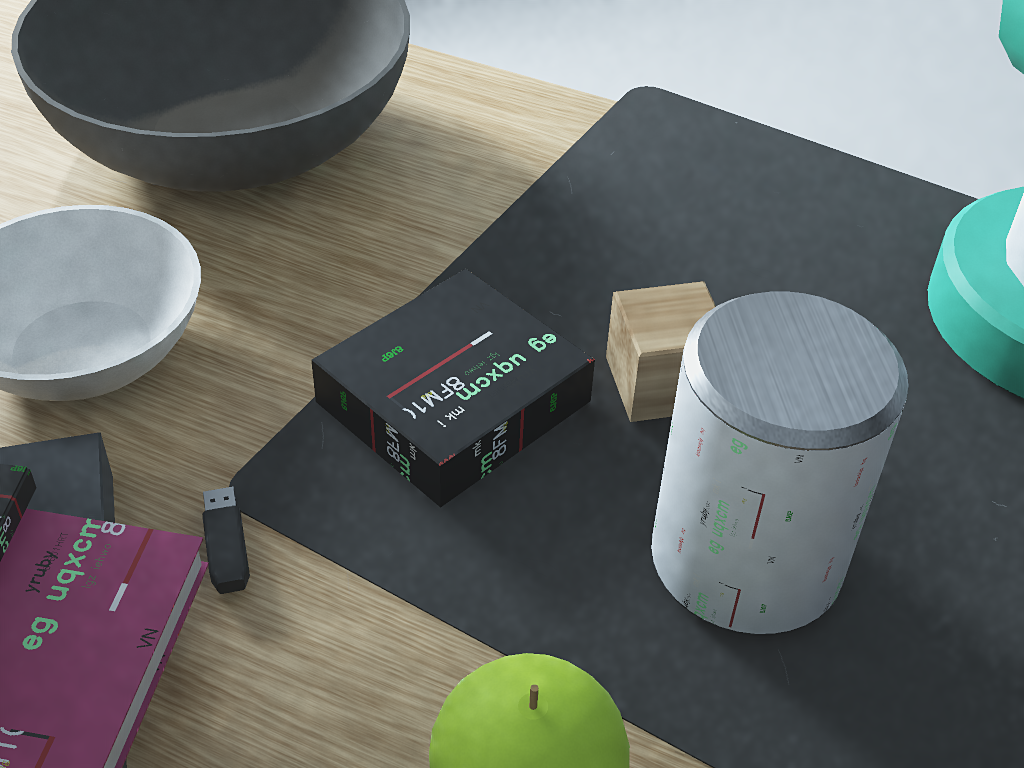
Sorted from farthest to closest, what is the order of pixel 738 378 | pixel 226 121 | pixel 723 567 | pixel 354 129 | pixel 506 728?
1. pixel 226 121
2. pixel 354 129
3. pixel 723 567
4. pixel 738 378
5. pixel 506 728

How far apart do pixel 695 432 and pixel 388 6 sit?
36.0cm

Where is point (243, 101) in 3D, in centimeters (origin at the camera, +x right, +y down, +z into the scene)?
(-14.6, -15.4, 72.1)

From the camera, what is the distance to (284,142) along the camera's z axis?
0.607 metres

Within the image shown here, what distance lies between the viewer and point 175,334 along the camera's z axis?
54.6cm

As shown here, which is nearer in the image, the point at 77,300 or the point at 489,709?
the point at 489,709

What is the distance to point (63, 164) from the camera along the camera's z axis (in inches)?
26.89

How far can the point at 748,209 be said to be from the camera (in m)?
0.672

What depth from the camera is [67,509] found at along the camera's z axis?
48.8cm

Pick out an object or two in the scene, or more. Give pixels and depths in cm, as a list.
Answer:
- can (773, 458): 41.8 cm
- block (652, 344): 54.0 cm

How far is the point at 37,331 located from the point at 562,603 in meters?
0.269

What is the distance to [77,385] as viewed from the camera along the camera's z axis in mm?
527

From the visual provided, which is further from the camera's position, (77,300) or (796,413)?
(77,300)

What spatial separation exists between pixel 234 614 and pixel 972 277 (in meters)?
0.347

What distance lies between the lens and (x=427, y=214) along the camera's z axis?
2.174ft

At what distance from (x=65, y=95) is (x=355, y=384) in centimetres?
26.2

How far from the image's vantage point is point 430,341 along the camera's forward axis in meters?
0.557

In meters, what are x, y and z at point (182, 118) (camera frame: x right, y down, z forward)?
(-0.176, -0.142, 0.708)
